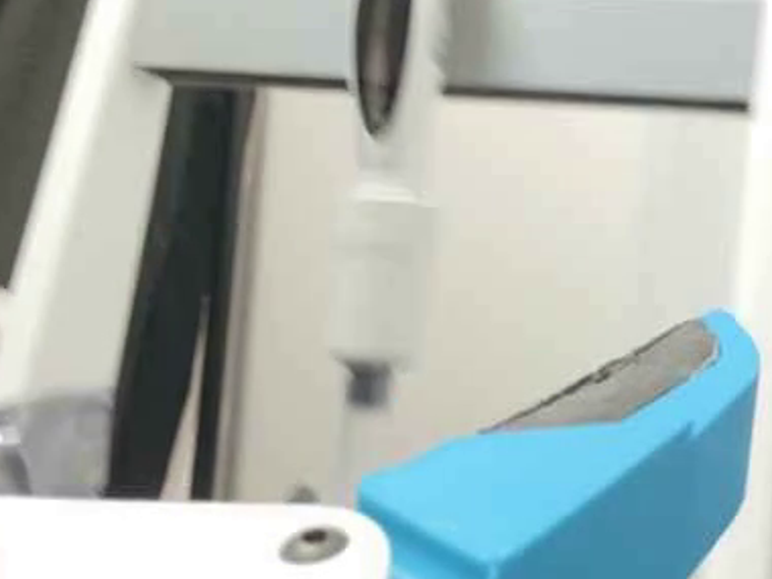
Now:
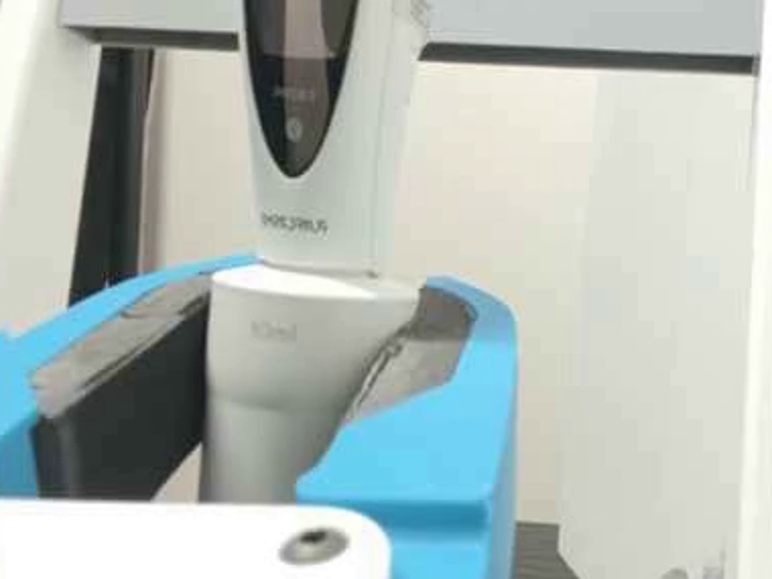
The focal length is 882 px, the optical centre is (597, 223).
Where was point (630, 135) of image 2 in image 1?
[671, 167]
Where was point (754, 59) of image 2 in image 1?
[749, 105]
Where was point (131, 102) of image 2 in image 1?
[235, 127]
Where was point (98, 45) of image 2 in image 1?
[169, 85]
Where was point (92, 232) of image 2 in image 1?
[197, 247]
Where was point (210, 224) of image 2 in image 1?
[302, 242]
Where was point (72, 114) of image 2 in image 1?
[142, 145]
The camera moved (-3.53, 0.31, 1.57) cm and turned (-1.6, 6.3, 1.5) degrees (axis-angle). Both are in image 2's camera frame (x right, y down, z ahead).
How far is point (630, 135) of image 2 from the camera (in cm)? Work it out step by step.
Match in image 1: (671, 167)
Lens distortion: small
Without the rotation = (671, 167) rotated by (1.6, -6.3, -1.5) degrees = (572, 142)
Shift in x = 572 − 630 = -58 px
Pixels from centre = 572 − 597 = -25 px
Depth = (focal length × move right − pixels from centre × move ahead) / shift = (882 × (-3.53) − (-25) × 1.57) / (-58) = (-3113.46 − (-39.25)) / (-58) = -3074.21 / (-58) = 53.0 cm
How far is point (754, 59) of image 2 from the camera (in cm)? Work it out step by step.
Match in image 1: (749, 105)
Lens distortion: small
Without the rotation = (749, 105) rotated by (1.6, -6.3, -1.5) degrees = (648, 79)
Shift in x = 648 − 754 = -106 px
Pixels from centre = 648 − 597 = 51 px
Depth = (focal length × move right − pixels from centre × move ahead) / shift = (882 × (-3.53) − 51 × 1.57) / (-106) = (-3113.46 − 80.07) / (-106) = -3193.53 / (-106) = 30.1 cm
